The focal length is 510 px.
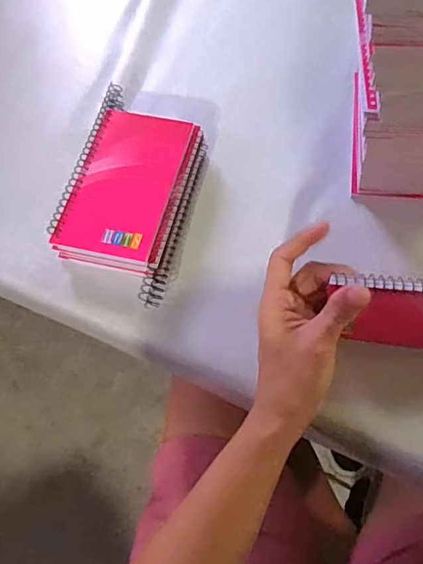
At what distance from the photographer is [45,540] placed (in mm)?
1215

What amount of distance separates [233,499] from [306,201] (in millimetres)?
236

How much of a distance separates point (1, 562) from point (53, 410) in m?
0.31

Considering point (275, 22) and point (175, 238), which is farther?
point (275, 22)

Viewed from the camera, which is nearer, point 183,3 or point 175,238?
point 175,238

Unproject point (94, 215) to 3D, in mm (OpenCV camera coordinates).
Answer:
(-90, -56, 417)

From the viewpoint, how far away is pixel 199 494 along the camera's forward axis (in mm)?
361

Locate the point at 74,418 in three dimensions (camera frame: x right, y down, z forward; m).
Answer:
(-0.284, 0.282, 1.194)

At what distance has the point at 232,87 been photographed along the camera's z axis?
490 millimetres

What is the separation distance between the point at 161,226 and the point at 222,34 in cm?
23.9

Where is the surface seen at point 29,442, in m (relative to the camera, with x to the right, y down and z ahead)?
(-0.372, 0.326, 1.188)

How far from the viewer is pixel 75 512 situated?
1.22m

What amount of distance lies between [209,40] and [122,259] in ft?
0.86

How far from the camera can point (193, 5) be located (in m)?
0.52

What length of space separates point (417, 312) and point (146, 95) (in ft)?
1.07

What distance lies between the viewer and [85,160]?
43.7 cm

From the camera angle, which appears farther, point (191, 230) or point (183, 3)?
point (183, 3)

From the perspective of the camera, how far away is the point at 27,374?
124.4cm

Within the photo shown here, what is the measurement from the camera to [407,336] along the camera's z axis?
35.9cm

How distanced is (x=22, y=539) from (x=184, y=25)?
1111 mm

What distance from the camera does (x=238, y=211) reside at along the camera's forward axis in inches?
17.42
